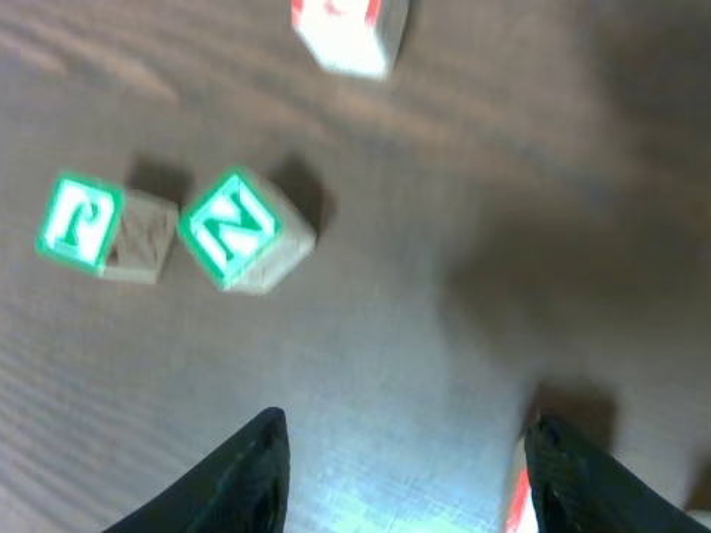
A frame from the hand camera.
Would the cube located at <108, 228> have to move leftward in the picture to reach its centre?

no

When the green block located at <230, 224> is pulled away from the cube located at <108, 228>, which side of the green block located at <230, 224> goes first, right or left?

right

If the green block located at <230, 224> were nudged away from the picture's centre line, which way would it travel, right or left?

left

